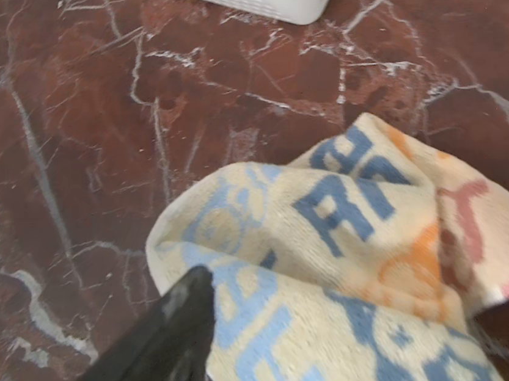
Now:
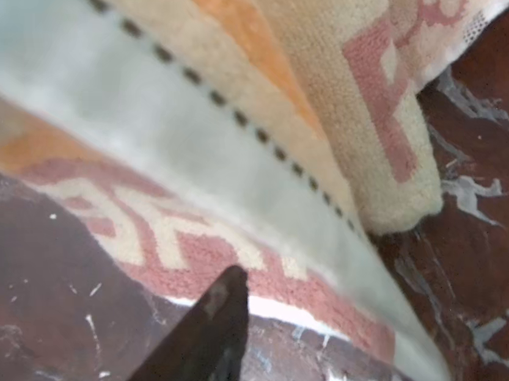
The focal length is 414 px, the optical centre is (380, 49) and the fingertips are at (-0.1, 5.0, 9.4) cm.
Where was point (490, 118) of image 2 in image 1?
[499, 354]
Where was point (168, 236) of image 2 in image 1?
out of view
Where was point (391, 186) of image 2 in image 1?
out of view
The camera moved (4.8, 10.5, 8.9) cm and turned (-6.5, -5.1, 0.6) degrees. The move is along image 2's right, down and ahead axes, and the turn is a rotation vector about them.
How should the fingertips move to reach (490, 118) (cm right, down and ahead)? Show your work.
Match in image 1: (499, 354)
Lens distortion: small, but non-square pixels can throw off triangulation
Depth: about 14.1 cm
Right of the camera: about 3.8 cm
Down from the camera: about 2.2 cm
Offset = (right, down, depth) - fingertips = (3.8, 2.2, 14.1) - (-0.1, 5.0, 9.4) = (3.9, -2.8, 4.7) cm
Between the fingers? no
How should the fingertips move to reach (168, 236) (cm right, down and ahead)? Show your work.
Match in image 1: out of view, so can't triangulate
Depth: about 12.9 cm
Right of the camera: about -6.6 cm
Down from the camera: about 5.5 cm
Offset = (right, down, depth) - fingertips = (-6.6, 5.5, 12.9) - (-0.1, 5.0, 9.4) = (-6.5, 0.5, 3.5) cm
Between the fingers? no
